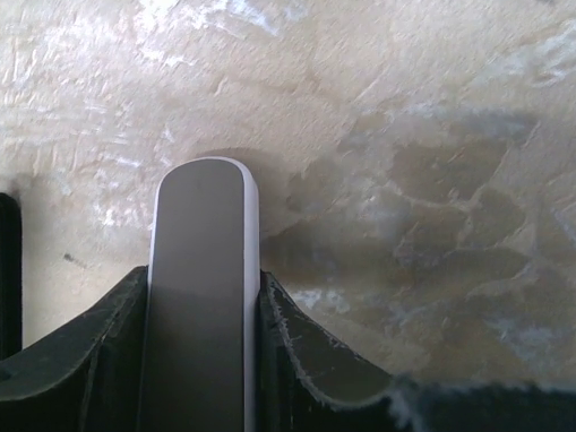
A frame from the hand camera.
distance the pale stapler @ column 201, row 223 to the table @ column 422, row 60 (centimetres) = 7
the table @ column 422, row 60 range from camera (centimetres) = 13
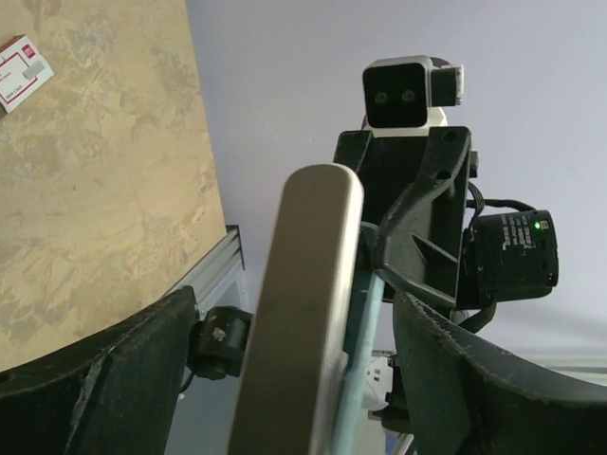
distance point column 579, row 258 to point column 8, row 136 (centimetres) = 86
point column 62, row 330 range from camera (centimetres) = 43
